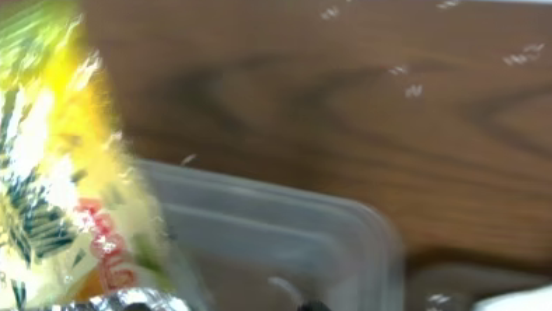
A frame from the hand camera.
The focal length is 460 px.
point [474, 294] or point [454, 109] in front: Point [474, 294]
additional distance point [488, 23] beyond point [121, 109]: 52mm
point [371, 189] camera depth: 291mm
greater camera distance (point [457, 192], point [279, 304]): Point [457, 192]
